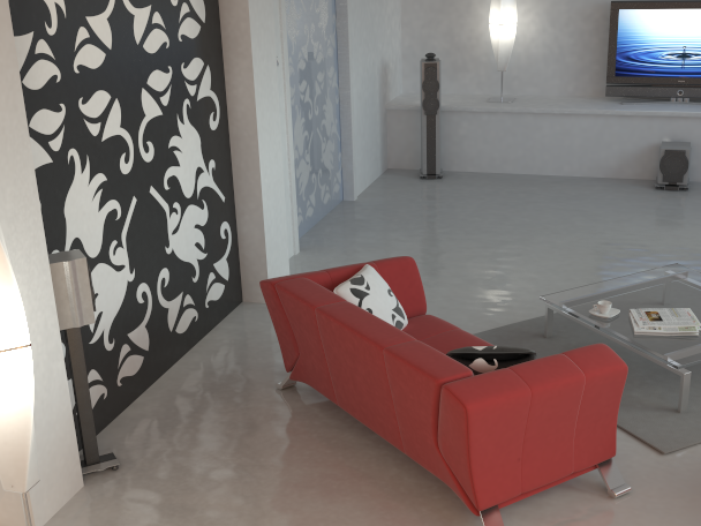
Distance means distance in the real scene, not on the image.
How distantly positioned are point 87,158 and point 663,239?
475cm

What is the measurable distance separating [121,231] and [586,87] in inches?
238

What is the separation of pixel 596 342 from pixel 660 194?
3.39 metres

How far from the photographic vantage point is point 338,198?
9.22 metres

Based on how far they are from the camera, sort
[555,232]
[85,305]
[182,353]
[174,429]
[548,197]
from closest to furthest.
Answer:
1. [85,305]
2. [174,429]
3. [182,353]
4. [555,232]
5. [548,197]

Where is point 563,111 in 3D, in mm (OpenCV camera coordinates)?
(1981, -1409, 9620)

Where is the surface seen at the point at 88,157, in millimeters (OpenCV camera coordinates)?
(-1306, -524, 5107)

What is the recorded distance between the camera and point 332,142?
8.96 meters

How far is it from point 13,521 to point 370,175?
590 cm

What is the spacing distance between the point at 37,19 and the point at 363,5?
4.99 metres

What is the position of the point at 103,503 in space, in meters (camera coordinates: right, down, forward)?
(-1.16, 1.12, 4.72)

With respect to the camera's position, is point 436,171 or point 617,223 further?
point 436,171

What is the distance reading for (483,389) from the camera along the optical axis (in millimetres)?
4140

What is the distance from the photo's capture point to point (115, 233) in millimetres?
5404

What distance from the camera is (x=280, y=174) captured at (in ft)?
23.1

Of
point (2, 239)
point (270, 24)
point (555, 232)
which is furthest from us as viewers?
point (555, 232)

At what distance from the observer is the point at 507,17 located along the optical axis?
9771 millimetres

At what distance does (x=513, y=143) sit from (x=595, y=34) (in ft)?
4.28

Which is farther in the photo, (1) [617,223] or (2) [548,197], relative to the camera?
(2) [548,197]

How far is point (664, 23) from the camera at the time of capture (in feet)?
31.1

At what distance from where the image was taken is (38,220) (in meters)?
4.40

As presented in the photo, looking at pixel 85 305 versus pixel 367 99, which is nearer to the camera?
pixel 85 305

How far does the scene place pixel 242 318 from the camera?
6780mm
